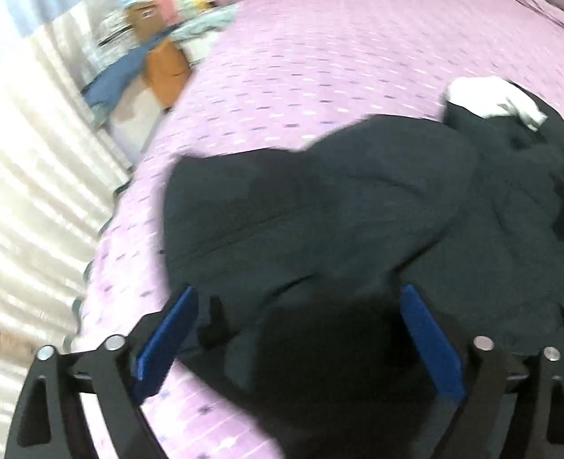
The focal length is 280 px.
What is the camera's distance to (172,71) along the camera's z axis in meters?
1.411

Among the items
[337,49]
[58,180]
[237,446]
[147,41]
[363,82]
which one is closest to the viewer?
[237,446]

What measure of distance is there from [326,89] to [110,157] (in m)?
1.278

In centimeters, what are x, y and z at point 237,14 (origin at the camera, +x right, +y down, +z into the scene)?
(-21.0, -94.8, 96.0)

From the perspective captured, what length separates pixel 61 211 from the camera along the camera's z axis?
0.963 meters

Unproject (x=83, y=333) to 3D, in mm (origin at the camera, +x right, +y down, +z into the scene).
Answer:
(-316, 169, 337)

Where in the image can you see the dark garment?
(343, 205)

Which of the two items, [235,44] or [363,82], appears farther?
[235,44]

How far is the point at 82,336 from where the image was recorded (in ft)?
1.098

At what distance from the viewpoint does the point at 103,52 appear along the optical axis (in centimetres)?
123.8

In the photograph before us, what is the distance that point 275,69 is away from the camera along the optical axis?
1.810 feet

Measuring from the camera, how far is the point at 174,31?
4.313 ft

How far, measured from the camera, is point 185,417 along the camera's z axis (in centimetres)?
24.0

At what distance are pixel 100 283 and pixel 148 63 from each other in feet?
4.981

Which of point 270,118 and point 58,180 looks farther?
point 58,180

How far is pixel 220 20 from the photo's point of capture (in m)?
1.247

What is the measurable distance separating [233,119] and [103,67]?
5.288 feet

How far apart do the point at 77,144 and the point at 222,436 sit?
1379 mm
